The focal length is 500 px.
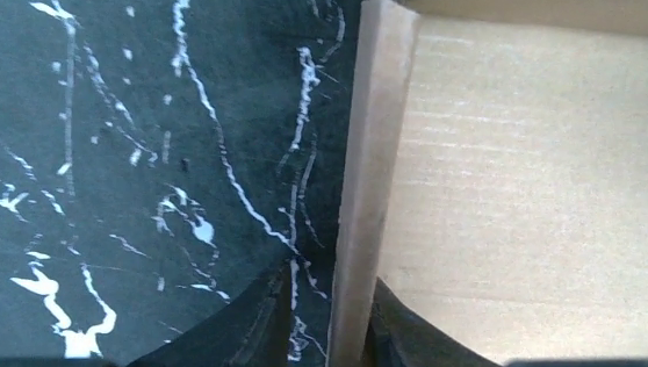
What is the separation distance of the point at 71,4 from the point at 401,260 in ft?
0.370

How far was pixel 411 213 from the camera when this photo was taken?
145 millimetres

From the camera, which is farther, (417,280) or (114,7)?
(417,280)

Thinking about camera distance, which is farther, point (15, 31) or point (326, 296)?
point (326, 296)

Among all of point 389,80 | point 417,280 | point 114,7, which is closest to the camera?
point 389,80

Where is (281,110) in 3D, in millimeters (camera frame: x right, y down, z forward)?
(-11, -19, 138)

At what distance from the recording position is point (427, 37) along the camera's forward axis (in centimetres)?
13.0

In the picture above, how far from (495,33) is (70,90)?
0.113 m

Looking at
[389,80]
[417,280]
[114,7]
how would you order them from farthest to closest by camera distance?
[417,280] > [114,7] > [389,80]

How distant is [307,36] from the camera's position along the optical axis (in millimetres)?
131

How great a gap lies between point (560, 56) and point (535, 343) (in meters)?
0.089

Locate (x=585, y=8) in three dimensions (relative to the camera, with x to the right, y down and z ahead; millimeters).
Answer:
(65, -43, 125)

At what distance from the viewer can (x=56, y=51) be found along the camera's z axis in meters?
0.133

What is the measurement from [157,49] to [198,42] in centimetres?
1.1

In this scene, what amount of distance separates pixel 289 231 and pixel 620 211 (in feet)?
0.317

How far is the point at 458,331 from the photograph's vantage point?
0.158 m

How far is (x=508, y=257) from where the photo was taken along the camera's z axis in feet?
0.489

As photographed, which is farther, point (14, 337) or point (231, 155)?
point (14, 337)

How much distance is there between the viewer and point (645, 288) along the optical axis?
0.152 m

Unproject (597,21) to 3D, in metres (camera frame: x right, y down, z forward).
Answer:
(0.069, -0.041, 0.127)

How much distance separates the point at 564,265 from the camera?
5.89 inches

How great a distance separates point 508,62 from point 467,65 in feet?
0.034

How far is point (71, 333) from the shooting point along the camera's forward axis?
16.2cm
